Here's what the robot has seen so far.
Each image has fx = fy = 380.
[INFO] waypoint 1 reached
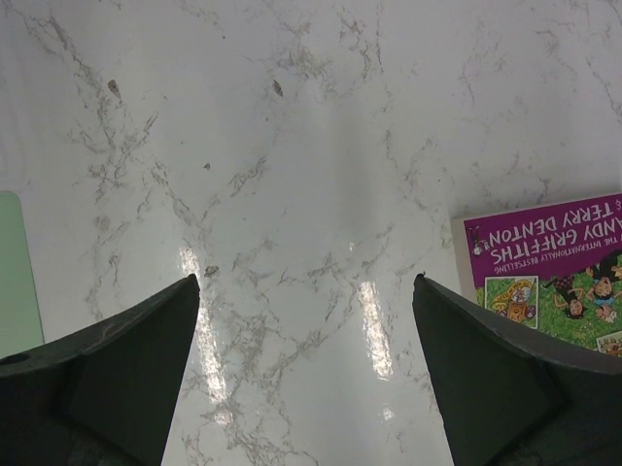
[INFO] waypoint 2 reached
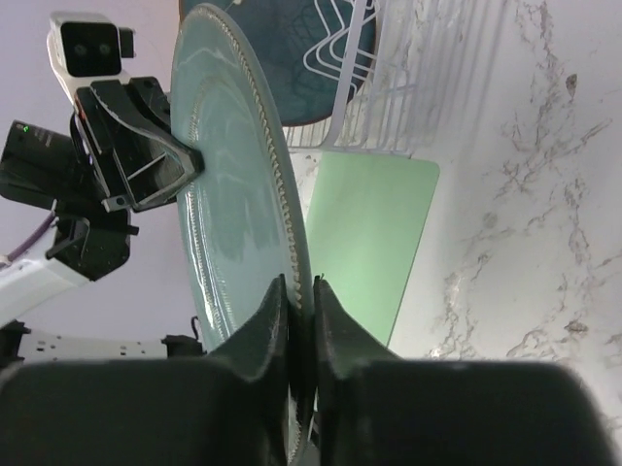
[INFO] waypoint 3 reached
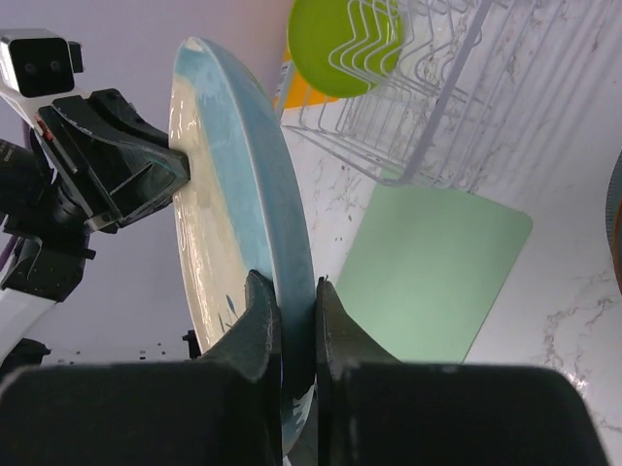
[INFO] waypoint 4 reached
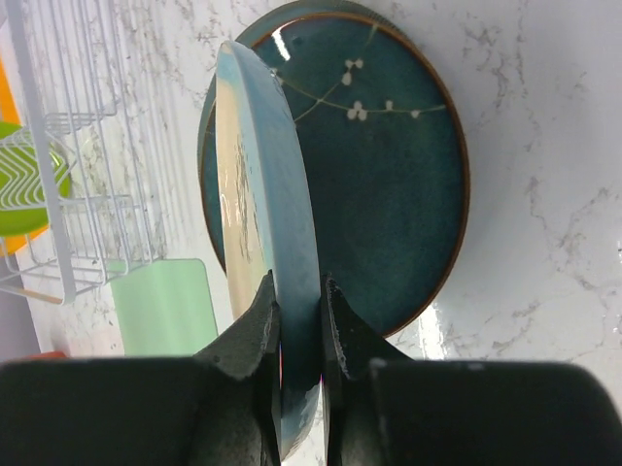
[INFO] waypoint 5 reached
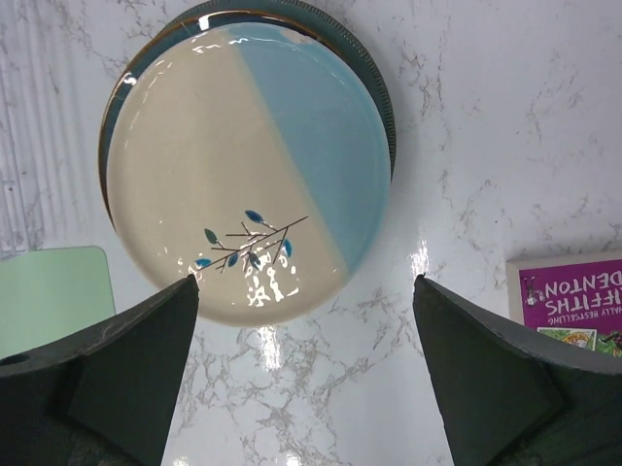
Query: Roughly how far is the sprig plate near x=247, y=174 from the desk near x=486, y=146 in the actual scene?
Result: 17.4 centimeters.
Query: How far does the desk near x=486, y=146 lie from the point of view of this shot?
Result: 27.6 centimeters.
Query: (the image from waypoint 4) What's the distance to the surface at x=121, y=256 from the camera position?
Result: 49.3 centimeters.
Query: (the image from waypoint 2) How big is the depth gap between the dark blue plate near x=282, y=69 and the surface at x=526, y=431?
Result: 38.4 centimeters.
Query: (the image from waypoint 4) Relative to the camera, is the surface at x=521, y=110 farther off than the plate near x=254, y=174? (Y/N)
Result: Y.
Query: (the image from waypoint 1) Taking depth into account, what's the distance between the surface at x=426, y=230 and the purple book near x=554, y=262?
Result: 8.9 centimeters.
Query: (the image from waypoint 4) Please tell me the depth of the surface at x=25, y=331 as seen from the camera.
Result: 78.1 centimeters.
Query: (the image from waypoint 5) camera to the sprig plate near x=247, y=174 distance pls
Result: 26.8 centimeters.
